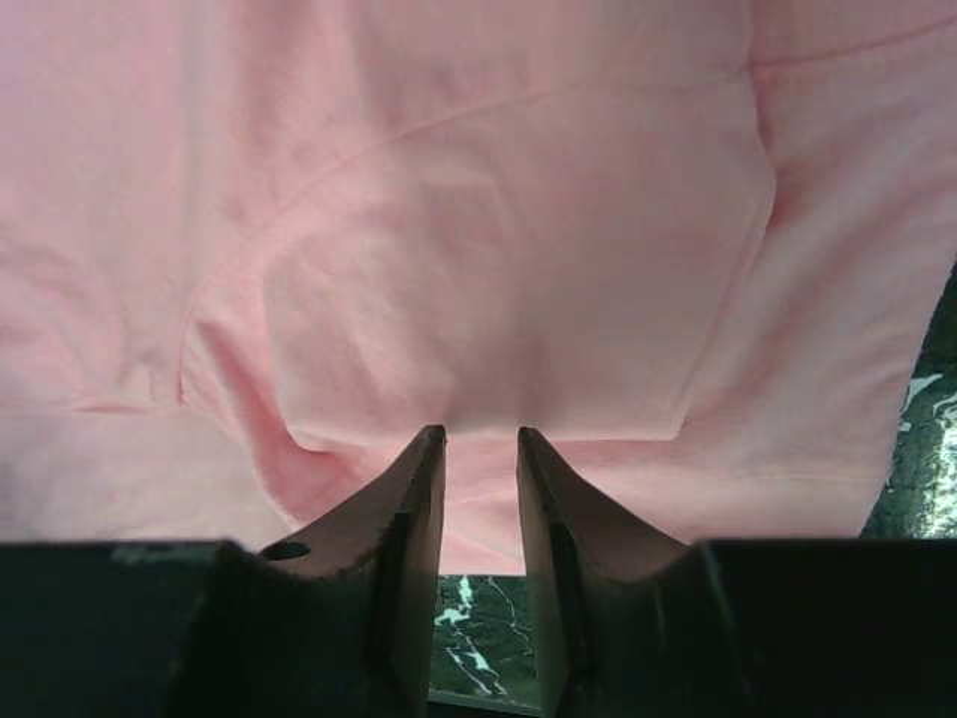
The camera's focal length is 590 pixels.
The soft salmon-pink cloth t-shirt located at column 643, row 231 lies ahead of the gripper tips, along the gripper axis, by 0.024m.
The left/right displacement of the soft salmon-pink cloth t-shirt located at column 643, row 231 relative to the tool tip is 0.037m to the right.
